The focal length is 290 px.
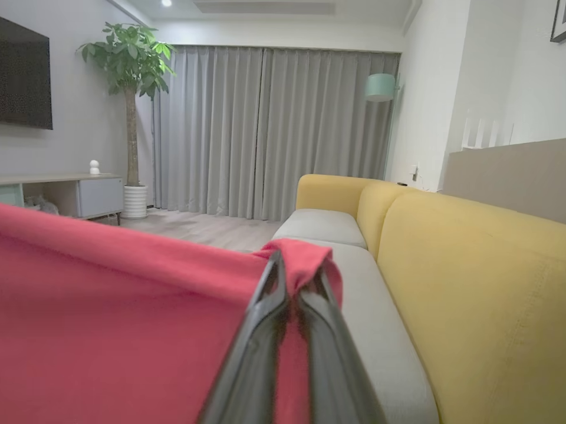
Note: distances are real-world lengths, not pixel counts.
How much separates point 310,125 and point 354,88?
2.065 ft

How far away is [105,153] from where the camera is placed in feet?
10.00

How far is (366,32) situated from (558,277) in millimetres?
3577

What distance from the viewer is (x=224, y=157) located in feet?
12.39

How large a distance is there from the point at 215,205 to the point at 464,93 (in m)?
3.04

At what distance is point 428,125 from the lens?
1.95 m

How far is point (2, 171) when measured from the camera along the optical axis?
2093mm

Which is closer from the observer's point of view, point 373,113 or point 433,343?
point 433,343

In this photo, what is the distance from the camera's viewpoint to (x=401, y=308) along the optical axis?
0.94m

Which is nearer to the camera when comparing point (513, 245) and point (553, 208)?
point (513, 245)

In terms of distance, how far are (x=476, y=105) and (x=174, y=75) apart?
3.31 m

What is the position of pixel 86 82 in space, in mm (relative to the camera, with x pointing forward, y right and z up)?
(2759, -1795, 1186)

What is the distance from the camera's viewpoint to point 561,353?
38.8cm

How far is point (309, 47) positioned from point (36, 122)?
2713 millimetres

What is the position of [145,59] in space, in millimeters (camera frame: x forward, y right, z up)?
(2947, -1332, 1473)

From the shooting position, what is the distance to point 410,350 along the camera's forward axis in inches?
25.57

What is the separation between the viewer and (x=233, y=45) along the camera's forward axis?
353.2 cm

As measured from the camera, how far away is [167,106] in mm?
3784

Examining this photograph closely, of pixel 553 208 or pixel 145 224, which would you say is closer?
pixel 553 208

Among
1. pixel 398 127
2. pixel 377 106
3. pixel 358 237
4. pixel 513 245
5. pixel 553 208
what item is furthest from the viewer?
pixel 377 106

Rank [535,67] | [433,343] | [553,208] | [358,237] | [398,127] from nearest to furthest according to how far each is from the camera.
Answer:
1. [433,343]
2. [553,208]
3. [535,67]
4. [358,237]
5. [398,127]

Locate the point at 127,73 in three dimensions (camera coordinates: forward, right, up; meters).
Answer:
(2.908, -1.493, 1.327)

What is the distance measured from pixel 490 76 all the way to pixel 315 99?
2.21 m
